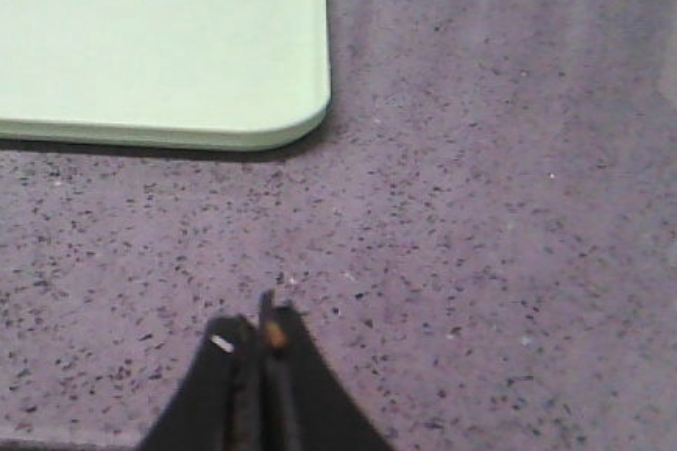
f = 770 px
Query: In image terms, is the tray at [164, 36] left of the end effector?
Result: Yes.
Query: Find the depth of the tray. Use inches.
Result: 14.7
